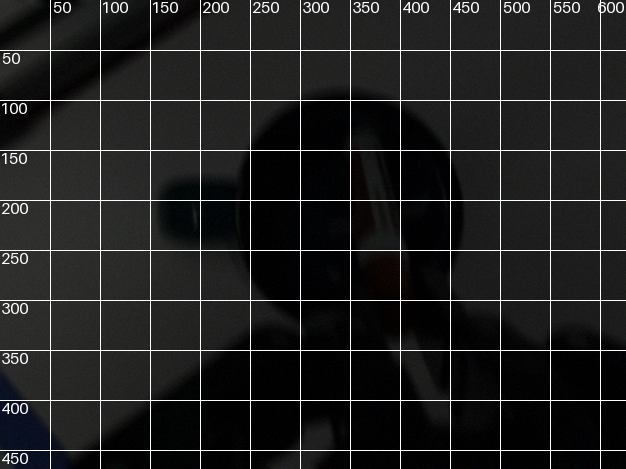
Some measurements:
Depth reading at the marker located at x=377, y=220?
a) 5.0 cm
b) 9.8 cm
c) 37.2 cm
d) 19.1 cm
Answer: d
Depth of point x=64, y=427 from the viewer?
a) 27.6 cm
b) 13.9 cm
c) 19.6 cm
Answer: a
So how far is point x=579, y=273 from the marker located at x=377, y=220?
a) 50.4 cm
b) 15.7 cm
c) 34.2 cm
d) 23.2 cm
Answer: d
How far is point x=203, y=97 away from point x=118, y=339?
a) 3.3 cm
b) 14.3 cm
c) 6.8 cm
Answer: b
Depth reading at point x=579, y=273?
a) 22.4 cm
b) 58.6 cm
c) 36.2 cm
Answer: c
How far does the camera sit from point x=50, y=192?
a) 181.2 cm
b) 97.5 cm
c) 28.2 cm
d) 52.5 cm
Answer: c
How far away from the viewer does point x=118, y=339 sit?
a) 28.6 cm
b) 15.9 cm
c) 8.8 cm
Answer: a
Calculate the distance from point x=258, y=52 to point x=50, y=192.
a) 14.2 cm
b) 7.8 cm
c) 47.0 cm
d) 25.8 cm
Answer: a
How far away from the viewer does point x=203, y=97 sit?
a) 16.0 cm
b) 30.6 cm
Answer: b
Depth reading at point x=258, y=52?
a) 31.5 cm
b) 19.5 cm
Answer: a
